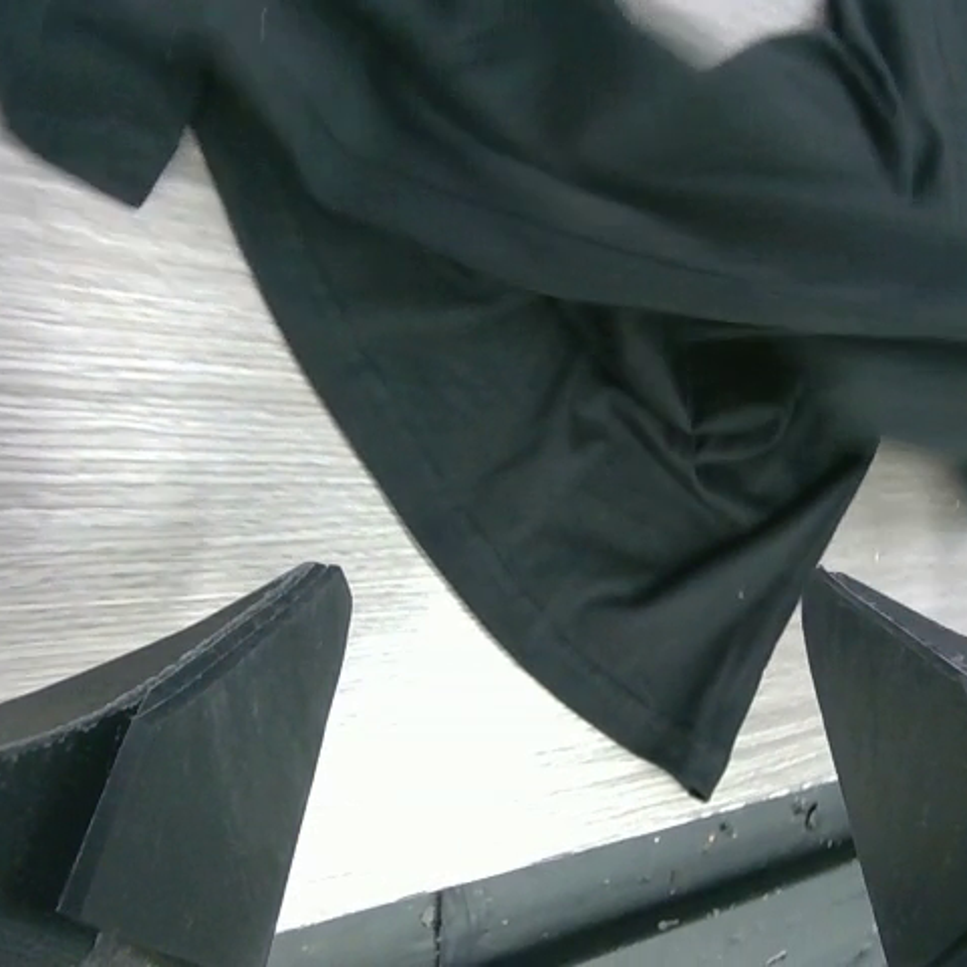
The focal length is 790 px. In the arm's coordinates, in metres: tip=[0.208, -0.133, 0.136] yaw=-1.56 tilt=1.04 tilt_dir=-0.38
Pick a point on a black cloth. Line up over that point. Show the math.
Black cloth: pixel (615, 301)
Spot straight below the gripper: (362, 558)
Offset right in the image ≈ 0.073 m
Offset up in the image ≈ 0.086 m
Image right, in the arm's axes = (cos(yaw), sin(yaw)) = (cos(-1.56), sin(-1.56)) = (0.011, -1.000)
Image up, in the arm's axes = (-sin(yaw), cos(yaw)) = (1.000, 0.011)
Move = offset right × image right + offset up × image up = 0.073 × (0.011, -1.000) + 0.086 × (1.000, 0.011) = (0.087, -0.072) m
New position = tip + move = (0.208, -0.133) + (0.087, -0.072) = (0.295, -0.205) m
Distance to move = √(0.087² + (-0.072)²) = 0.113 m
Already lined up (within 0.02 m)? 0.113 ≥ 0.02, so no
